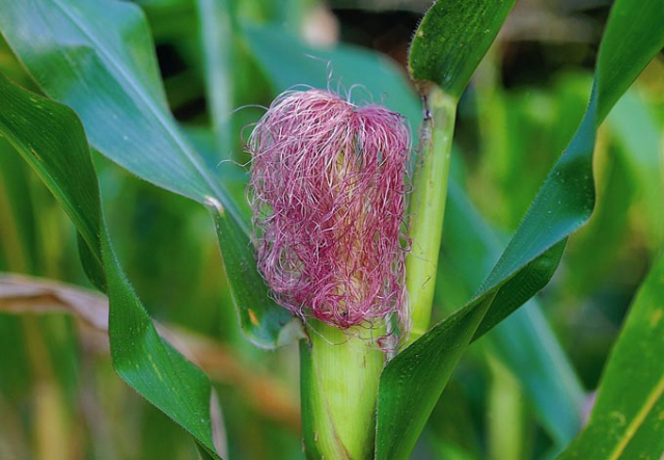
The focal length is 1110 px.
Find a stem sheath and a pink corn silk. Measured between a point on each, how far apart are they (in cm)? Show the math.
Stem sheath: pixel (429, 208), depth: about 49.8 cm
Pink corn silk: pixel (331, 208), depth: about 48.5 cm
Gap in the image plane: about 4.4 cm
Depth gap = 49.8 - 48.5 = 1.3 cm
Straight-line distance = sqrt(gap in the image plane^2 + depth gap^2) = sqrt(4.4^2 + 1.3^2) = 4.6 cm
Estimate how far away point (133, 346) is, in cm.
47.9
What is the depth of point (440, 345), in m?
0.47
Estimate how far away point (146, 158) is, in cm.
54.8
